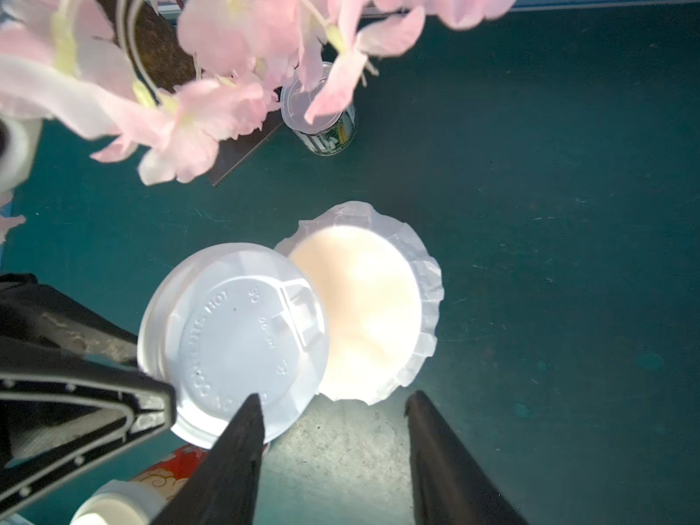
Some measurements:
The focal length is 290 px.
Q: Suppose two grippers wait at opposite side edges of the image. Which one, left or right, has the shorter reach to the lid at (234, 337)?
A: left
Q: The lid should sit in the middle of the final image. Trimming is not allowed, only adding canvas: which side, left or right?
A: left
